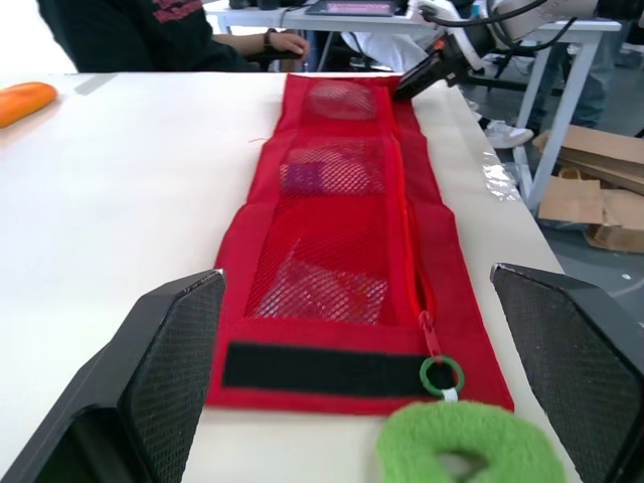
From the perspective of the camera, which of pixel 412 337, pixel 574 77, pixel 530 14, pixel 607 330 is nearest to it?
pixel 607 330

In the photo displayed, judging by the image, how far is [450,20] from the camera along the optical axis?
0.42 meters

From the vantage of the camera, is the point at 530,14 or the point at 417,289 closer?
the point at 417,289

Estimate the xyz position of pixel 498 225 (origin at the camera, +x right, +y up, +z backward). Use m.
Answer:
(0.145, 0.016, -0.328)

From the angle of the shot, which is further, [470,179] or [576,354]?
[470,179]

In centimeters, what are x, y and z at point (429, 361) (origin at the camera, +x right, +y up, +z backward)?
(5.6, -6.3, -21.2)

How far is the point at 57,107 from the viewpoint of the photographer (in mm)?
547

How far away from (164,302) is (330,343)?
0.16 meters

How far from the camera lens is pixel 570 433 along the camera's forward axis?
73mm

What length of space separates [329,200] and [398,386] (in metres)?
0.17

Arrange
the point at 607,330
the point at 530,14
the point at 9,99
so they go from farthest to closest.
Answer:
the point at 9,99 → the point at 530,14 → the point at 607,330

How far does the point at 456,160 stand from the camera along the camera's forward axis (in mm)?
411

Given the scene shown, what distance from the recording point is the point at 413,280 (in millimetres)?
255

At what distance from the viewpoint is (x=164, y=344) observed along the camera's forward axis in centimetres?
6.7

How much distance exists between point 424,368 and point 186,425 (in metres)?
0.16

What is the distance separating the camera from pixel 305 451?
186 millimetres

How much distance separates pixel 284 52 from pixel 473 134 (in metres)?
0.75

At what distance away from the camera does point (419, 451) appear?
0.571 ft

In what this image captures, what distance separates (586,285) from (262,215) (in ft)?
0.86

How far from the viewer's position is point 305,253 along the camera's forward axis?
0.28 m

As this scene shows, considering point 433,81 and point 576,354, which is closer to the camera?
point 576,354

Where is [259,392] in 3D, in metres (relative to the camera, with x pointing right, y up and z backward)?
(-0.034, -0.076, -0.202)

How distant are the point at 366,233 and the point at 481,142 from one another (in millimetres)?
227
